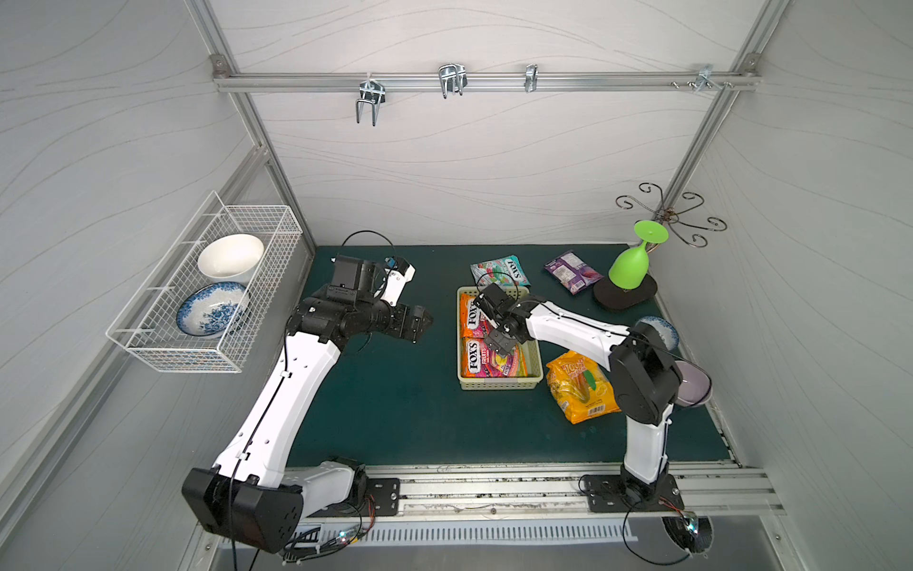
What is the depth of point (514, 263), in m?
1.195
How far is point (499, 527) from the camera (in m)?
0.721
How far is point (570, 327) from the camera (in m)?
0.594
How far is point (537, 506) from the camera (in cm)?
74.1
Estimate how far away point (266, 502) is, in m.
0.370
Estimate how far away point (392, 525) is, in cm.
72.0
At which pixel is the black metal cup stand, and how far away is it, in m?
(651, 198), 0.922 m
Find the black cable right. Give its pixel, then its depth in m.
(624, 519), 0.663 m
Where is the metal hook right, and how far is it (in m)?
(704, 76), 0.793 m
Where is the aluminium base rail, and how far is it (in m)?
(434, 490), 0.765 m
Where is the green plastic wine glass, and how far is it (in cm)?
(629, 270), 87.3 cm
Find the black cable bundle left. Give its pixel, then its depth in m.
(299, 549), 0.697 m
